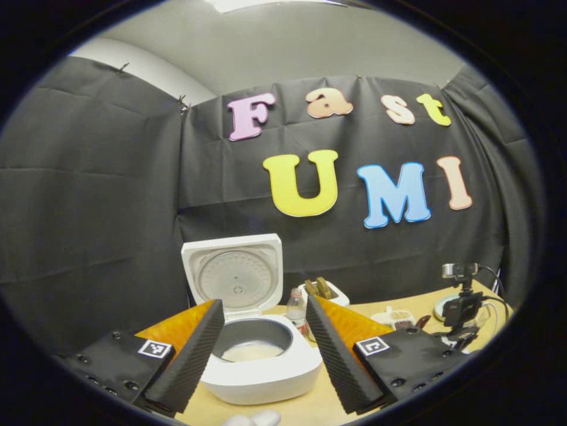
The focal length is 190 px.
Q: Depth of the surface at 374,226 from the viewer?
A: It's 0.794 metres away.
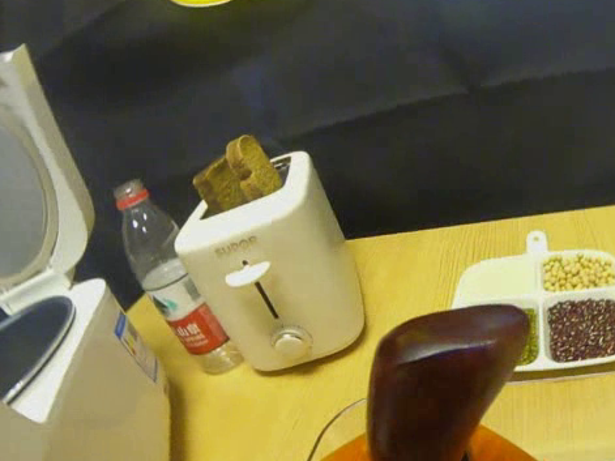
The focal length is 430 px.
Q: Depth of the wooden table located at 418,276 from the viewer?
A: It's 0.438 metres away.
